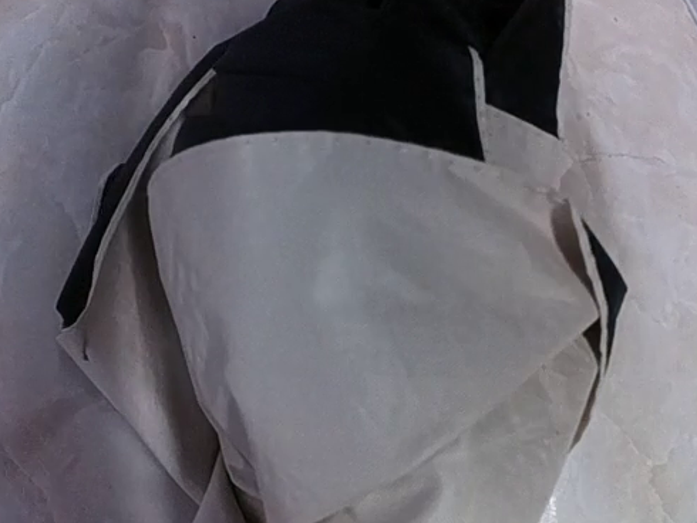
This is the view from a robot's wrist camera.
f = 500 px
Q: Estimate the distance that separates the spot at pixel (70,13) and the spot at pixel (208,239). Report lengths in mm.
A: Around 144 millimetres, point to point.
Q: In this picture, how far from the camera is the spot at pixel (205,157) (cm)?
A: Estimated at 6 centimetres.
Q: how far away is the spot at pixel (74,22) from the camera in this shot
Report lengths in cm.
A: Somewhere near 14 centimetres.
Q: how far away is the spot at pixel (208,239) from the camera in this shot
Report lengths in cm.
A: I'd estimate 6 centimetres.
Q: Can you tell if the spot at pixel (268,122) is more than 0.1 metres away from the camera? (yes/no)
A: no
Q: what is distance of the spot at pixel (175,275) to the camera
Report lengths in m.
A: Estimated at 0.07 metres.
